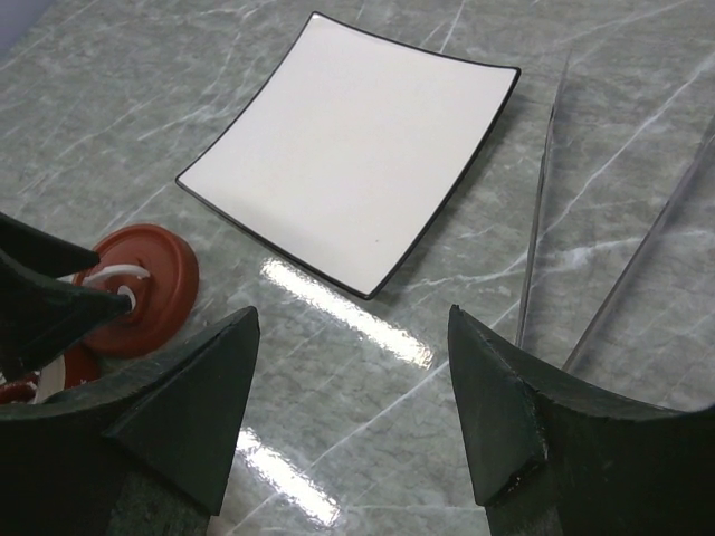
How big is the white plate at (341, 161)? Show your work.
Physical size ≈ 20.9 cm
Edges: (272, 247), (408, 47)
Size in the image = √((408 − 272)² + (247 − 47)²) = 242 px
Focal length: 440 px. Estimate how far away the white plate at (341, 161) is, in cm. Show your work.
Depth = focal length × physical size ÷ size in the image = 440 × 20.9 ÷ 242 = 38.0 cm
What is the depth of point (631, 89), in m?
0.335
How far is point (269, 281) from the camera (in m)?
0.350
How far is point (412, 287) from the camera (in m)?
0.320
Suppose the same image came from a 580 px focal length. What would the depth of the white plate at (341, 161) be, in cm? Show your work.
Depth = focal length × physical size ÷ size in the image = 580 × 20.9 ÷ 242 = 50.1 cm
